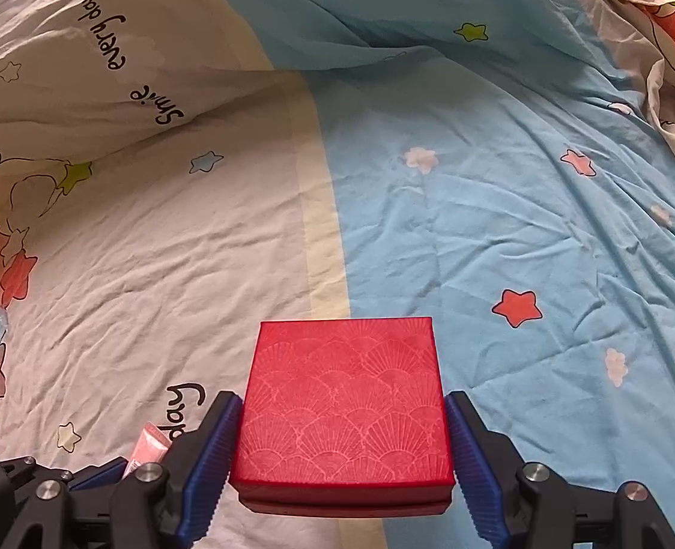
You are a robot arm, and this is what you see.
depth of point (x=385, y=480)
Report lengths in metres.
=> about 0.091 m
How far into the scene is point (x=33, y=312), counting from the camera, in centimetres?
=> about 29.5 cm
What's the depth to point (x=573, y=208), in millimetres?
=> about 251 mm
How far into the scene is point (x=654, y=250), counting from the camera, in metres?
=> about 0.219 m
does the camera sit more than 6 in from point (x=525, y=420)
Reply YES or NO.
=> YES
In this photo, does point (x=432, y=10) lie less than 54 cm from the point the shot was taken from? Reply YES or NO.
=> YES
